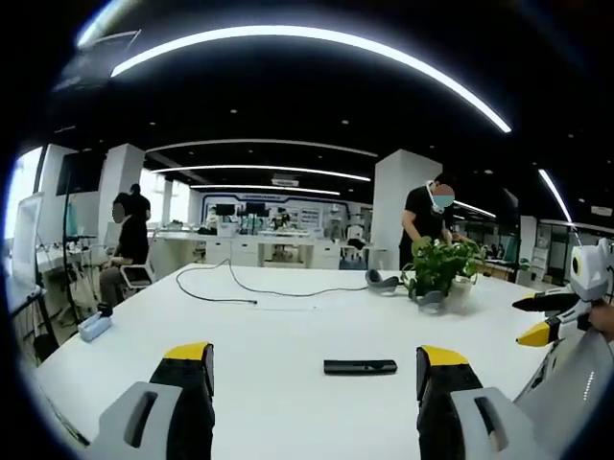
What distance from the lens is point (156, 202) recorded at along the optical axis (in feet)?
11.904

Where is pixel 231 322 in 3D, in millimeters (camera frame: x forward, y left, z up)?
(496, 236, -206)

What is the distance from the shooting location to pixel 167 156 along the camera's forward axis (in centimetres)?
336.7

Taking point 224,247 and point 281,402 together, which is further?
point 224,247

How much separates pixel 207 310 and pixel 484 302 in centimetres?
112.2

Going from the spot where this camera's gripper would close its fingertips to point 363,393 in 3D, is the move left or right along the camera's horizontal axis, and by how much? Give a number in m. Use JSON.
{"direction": "right", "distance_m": 0.082}

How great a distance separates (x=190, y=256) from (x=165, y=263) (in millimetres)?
596

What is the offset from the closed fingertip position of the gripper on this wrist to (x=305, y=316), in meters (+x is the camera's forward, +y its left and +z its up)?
(0.465, 0.034, -0.158)

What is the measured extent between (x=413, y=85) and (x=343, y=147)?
2056 millimetres

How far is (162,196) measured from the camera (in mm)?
3808

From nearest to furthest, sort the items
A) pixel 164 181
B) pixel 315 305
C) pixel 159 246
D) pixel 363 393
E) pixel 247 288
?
pixel 363 393
pixel 315 305
pixel 247 288
pixel 159 246
pixel 164 181

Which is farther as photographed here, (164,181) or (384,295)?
(164,181)

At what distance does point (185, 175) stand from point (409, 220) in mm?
5222

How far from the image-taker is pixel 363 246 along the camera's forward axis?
9.841ft

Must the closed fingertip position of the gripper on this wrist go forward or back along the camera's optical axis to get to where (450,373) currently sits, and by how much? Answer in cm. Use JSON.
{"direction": "back", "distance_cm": 5.9}

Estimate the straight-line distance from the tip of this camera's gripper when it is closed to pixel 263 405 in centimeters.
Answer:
24.1

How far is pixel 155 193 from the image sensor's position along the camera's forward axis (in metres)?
3.563

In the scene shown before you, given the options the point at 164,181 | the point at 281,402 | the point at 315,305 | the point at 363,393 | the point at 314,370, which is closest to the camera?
the point at 281,402

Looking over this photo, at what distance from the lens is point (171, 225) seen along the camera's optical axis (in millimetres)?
3587

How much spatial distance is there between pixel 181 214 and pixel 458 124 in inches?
238.12

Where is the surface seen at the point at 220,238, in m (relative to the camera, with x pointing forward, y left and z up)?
(2.576, 1.345, 0.132)

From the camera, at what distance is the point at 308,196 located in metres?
4.831

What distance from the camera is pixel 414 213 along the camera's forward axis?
1552 millimetres

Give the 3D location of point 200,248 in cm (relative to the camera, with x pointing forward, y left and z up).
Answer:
(310.8, 202.1, -1.7)

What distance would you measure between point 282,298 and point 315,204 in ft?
13.971

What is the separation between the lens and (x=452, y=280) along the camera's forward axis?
64.0 centimetres
